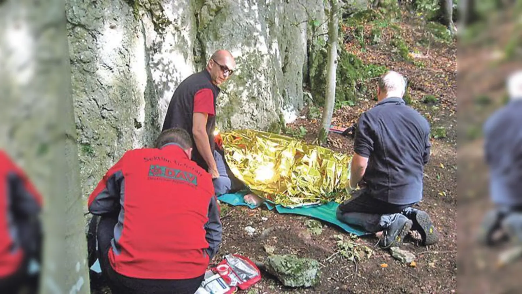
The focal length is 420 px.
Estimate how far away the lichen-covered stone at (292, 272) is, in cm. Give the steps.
Opposite edges: (265, 268), (319, 268)
Actual size ≈ 38.6 cm
Size in pixels = 319 - 265 = 54 px
Depth = focal length × actual size / size in pixels = 420 × 38.6 / 54 = 300.2 cm
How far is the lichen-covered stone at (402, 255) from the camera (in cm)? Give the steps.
Opposite edges: (390, 247), (413, 261)
Actual size ≈ 21.8 cm
Size in pixels = √((413 - 390)² + (261 - 247)²) = 27 px
Depth = focal length × actual size / size in pixels = 420 × 21.8 / 27 = 339.1 cm
